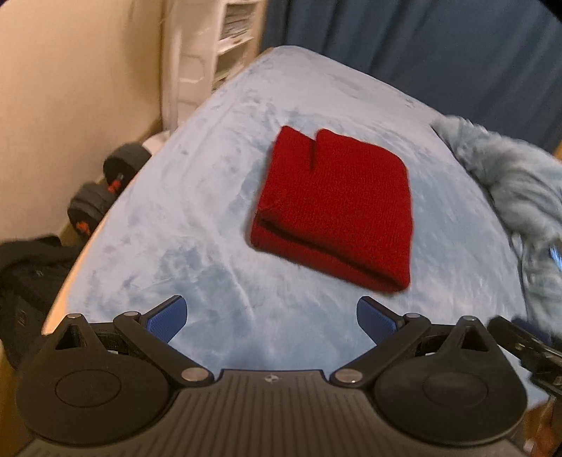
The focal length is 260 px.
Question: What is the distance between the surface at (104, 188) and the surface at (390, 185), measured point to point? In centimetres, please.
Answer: 77.5 centimeters

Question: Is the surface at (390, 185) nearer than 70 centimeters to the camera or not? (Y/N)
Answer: Y

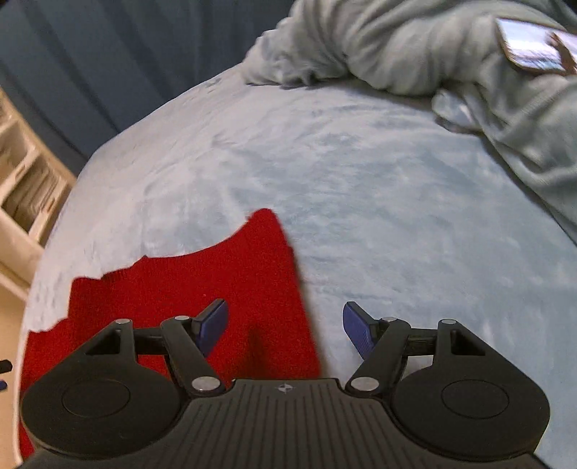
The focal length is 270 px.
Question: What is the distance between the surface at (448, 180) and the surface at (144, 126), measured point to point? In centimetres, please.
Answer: 104.5 centimeters

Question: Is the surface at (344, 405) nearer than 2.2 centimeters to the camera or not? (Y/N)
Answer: N

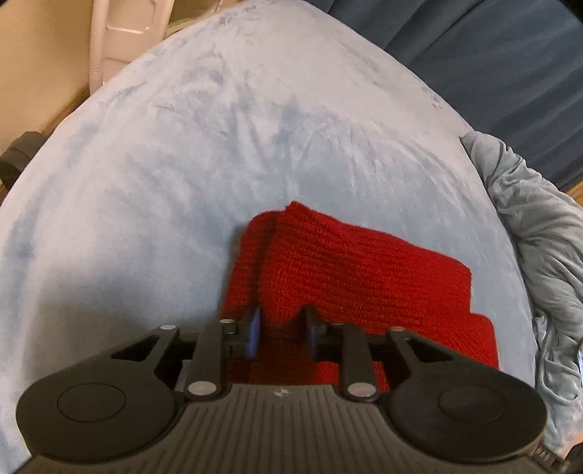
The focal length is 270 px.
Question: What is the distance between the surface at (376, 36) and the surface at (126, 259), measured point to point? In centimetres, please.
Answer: 113.4 centimeters

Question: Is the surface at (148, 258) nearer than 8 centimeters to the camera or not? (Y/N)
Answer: N

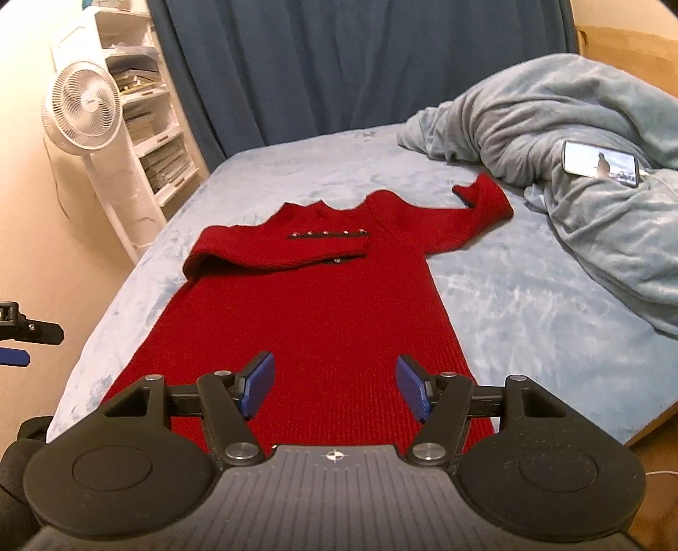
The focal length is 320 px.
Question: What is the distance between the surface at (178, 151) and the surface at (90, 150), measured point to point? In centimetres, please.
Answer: 68.5 centimeters

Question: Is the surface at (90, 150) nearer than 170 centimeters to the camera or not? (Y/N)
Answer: Y

